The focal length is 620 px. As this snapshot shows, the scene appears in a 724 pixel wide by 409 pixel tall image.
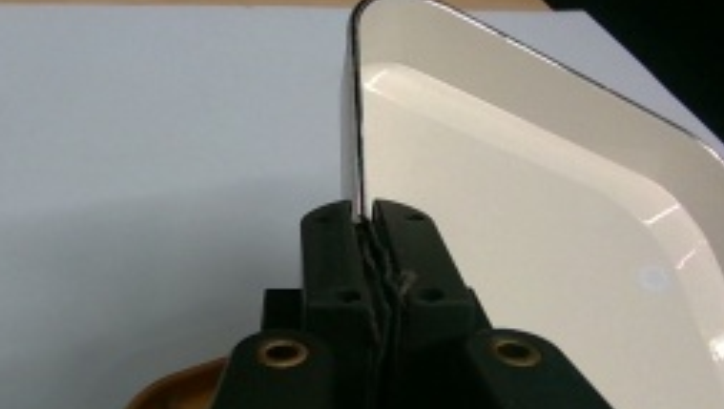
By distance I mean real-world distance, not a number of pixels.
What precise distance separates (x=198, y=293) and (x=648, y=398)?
6.68 inches

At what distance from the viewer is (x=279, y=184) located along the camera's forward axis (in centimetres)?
32.0

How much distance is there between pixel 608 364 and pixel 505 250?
4.7 cm

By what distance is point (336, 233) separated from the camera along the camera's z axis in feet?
0.326

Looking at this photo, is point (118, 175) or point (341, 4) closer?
point (118, 175)

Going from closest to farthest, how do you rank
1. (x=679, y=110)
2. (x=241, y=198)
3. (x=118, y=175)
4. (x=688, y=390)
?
(x=688, y=390)
(x=118, y=175)
(x=241, y=198)
(x=679, y=110)

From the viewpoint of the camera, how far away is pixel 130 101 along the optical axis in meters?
0.312

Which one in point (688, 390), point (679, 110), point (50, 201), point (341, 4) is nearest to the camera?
point (688, 390)

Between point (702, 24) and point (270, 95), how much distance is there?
2.704 ft

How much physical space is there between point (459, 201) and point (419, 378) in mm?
128

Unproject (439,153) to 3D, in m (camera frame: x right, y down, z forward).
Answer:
(0.025, -0.017, 0.213)

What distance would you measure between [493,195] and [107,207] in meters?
0.164

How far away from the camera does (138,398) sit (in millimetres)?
203

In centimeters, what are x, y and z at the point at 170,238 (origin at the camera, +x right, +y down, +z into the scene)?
(-8.5, 1.5, 26.9)

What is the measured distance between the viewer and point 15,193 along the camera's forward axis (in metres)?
0.249

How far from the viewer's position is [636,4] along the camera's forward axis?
3.406 feet

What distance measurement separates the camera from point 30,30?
0.312 metres

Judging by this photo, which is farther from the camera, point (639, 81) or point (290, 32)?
point (639, 81)

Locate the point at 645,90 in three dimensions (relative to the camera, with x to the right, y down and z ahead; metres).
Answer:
(0.258, -0.105, 0.603)

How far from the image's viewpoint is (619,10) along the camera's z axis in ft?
3.486

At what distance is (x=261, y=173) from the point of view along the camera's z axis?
0.319m

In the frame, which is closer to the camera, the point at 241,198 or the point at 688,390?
the point at 688,390

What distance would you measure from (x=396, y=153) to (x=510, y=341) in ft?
0.431
